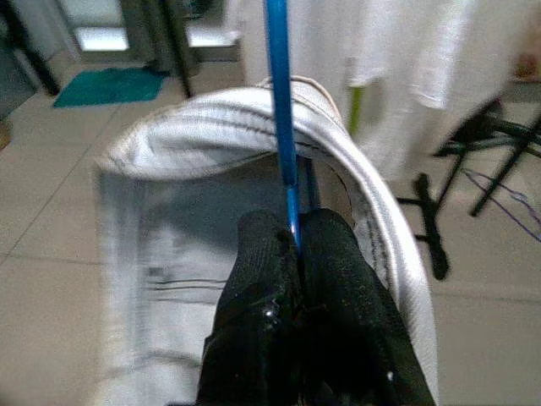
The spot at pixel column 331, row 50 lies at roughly 60.6 centimetres from the camera.
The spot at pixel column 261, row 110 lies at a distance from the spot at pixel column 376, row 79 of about 57.2 centimetres.
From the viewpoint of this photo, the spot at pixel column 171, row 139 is 11.3 centimetres away.
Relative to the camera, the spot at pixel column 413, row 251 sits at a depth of 8.4 centimetres.
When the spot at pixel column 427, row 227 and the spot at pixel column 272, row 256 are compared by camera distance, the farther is the spot at pixel column 427, row 227.
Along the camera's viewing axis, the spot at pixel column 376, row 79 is 60.4 centimetres out.
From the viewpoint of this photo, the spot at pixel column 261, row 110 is 9.8 centimetres away.
